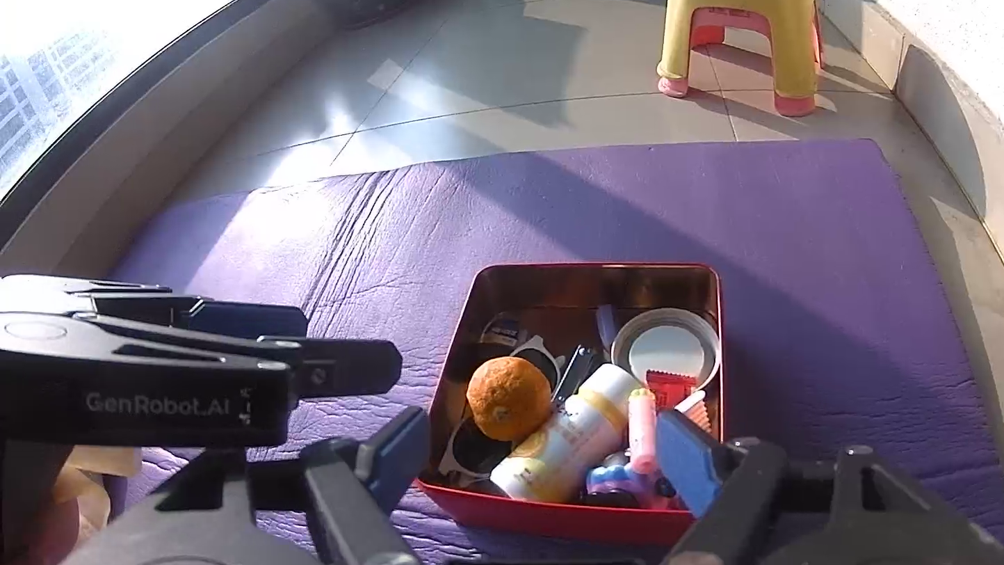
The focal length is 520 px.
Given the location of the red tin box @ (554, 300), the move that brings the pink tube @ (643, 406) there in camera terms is 51 millimetres to the left, 62 millimetres up and 121 millimetres forward.
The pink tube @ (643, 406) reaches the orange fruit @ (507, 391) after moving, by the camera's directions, 81 millimetres to the left, 8 millimetres up and 9 millimetres forward.
